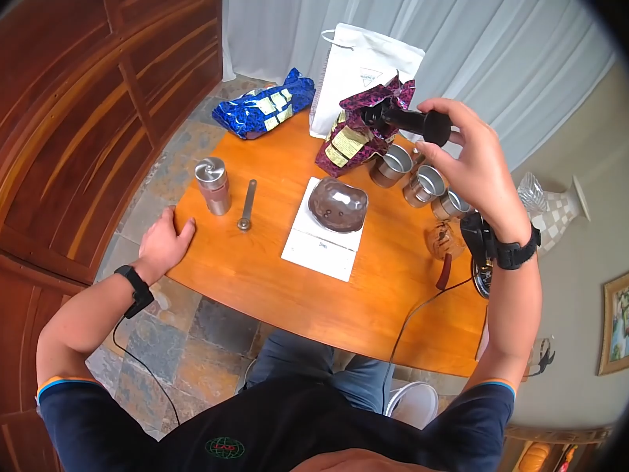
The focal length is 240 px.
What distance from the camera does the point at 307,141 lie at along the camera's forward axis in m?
0.554

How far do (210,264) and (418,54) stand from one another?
0.585 meters

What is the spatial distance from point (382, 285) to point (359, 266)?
61 millimetres

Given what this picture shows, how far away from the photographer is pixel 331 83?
0.428m

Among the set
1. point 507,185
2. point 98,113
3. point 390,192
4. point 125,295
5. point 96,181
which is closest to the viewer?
point 507,185

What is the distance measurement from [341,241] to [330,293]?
10.1 centimetres

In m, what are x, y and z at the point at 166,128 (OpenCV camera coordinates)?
(-0.917, -0.693, 1.210)

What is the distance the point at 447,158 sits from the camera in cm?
21.6

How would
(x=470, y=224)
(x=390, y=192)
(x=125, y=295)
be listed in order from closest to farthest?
1. (x=470, y=224)
2. (x=125, y=295)
3. (x=390, y=192)

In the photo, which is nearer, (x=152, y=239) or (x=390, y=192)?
(x=152, y=239)

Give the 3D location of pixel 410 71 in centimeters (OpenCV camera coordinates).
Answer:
(21.4, -34.9, 39.8)

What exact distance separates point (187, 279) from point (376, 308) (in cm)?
36.0

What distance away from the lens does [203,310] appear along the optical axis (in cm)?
103.0

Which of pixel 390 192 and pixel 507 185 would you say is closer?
pixel 507 185

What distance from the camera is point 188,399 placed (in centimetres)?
84.2

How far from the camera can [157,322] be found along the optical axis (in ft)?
3.125

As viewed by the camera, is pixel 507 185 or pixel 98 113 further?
pixel 98 113

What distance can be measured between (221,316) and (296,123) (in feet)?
2.973

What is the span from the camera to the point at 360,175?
553 mm

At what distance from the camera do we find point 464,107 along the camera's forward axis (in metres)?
0.182

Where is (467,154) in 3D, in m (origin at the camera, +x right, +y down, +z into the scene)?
(0.149, -0.078, 0.191)

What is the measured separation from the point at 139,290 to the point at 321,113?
0.512 m

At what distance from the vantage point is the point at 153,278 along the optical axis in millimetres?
332
